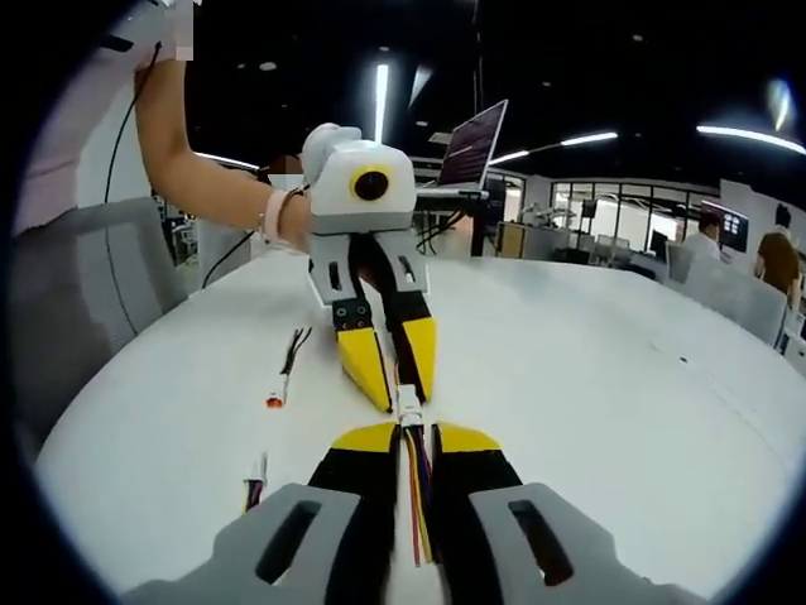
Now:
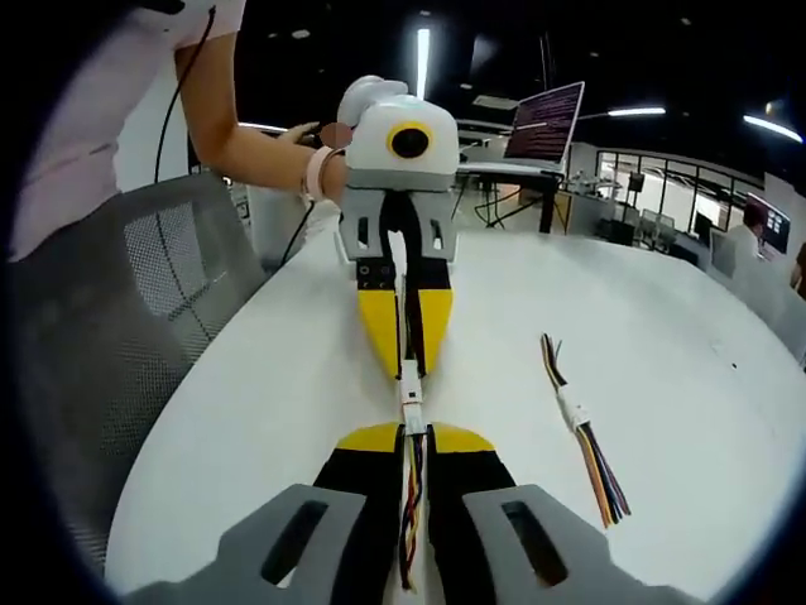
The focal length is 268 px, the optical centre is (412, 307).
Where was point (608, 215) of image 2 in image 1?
[562, 244]
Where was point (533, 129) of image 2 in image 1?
[462, 154]
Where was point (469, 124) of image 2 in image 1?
[426, 162]
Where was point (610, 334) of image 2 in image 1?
[504, 336]
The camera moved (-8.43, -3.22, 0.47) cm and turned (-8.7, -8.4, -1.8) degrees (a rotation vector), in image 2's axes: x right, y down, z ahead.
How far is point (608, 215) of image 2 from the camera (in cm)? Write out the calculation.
Match in image 1: (562, 244)
Lens distortion: too large to triangulate
Depth by eye: about 336.4 cm
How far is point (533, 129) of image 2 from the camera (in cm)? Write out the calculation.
Match in image 1: (462, 154)
Lens distortion: too large to triangulate
Depth by eye: about 54.5 cm
